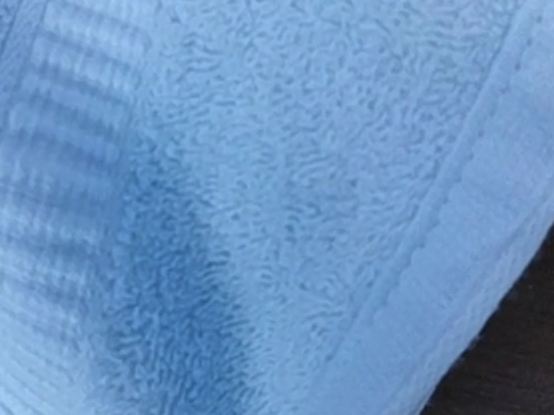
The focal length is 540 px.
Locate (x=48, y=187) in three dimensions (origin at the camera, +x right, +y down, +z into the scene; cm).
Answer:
(-4.0, -0.4, 8.9)

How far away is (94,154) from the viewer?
8.8 cm

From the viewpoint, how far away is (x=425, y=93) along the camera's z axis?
8.7cm

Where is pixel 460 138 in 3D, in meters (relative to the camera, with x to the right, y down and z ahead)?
(0.031, -0.012, 0.089)

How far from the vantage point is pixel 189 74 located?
8.6 cm

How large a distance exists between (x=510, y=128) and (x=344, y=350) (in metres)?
0.049

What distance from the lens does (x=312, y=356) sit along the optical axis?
0.308 feet

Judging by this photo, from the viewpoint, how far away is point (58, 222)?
9.0 cm

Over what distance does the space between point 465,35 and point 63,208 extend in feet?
0.246

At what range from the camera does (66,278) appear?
3.65 inches

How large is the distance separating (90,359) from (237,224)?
0.039 m

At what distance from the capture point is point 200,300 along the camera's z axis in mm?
94

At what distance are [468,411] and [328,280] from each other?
1.65 inches

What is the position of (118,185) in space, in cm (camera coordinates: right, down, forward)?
(-2.7, -0.4, 8.9)

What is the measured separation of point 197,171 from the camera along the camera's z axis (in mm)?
89

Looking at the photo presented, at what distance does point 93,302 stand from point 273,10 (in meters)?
0.060

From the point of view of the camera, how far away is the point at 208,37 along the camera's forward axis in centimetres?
8.4
